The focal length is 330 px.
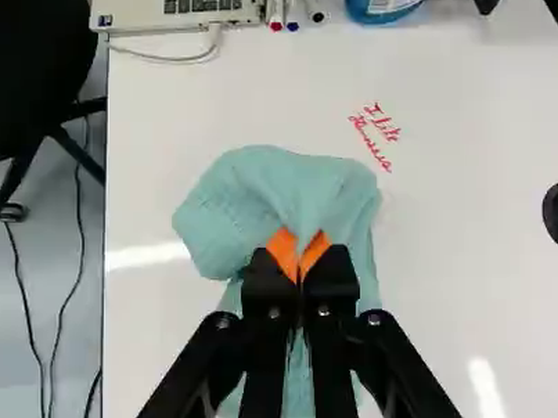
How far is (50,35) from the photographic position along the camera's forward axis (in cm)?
73.8

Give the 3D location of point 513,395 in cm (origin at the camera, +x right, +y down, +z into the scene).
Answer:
(20.9, 16.6, 29.8)

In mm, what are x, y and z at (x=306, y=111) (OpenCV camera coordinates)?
(33, -118, 390)

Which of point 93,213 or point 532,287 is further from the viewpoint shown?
point 93,213

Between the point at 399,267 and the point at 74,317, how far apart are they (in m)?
1.12

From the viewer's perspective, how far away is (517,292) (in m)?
0.32

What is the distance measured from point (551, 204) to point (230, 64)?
1.335 feet

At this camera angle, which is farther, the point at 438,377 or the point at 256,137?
the point at 256,137

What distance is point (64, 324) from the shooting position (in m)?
1.11

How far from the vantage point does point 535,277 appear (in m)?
0.32

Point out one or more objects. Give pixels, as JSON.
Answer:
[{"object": "towel", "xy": [276, 187]}]

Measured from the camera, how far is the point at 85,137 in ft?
4.26

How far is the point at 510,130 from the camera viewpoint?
36.7 cm

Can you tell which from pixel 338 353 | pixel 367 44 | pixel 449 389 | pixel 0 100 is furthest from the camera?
pixel 0 100

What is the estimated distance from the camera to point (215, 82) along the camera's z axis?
1.336ft

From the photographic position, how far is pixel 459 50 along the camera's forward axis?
1.319 ft

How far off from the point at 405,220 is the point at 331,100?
0.17 meters

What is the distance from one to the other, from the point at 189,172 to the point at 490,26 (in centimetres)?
43.8
